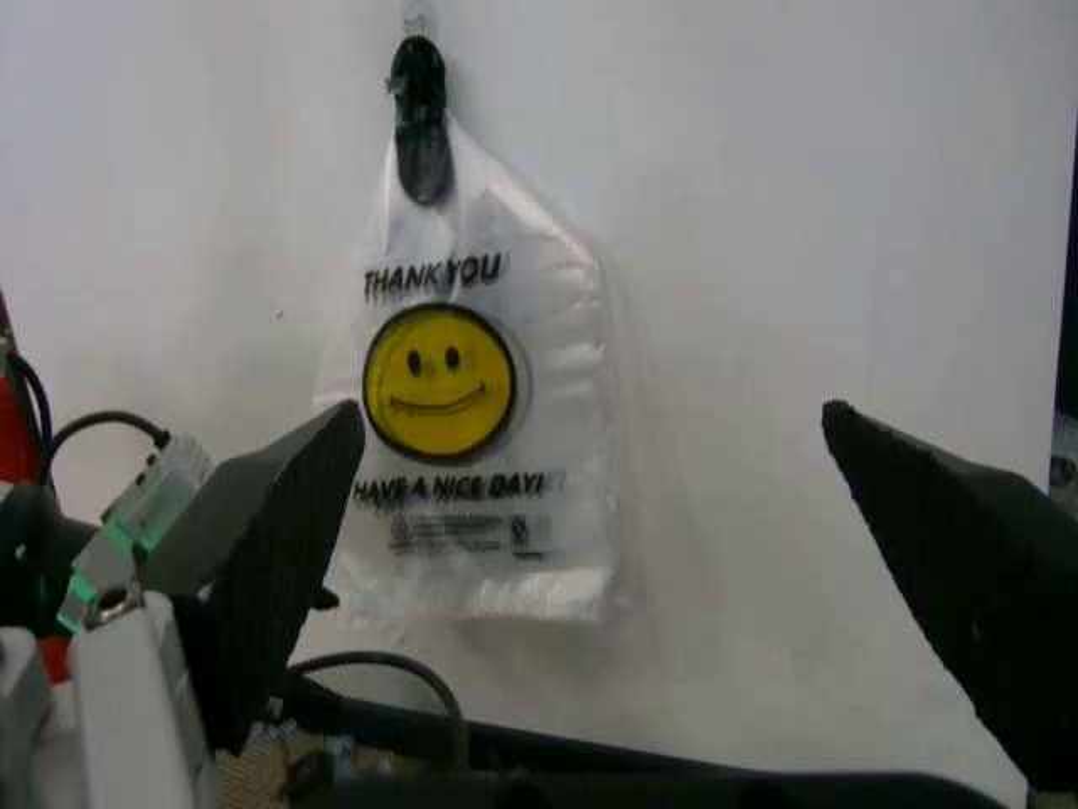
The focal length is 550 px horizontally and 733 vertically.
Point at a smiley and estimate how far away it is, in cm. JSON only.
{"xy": [440, 378], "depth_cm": 53.5}
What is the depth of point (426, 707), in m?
0.700
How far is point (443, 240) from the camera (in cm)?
52.3
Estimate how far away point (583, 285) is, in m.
0.498
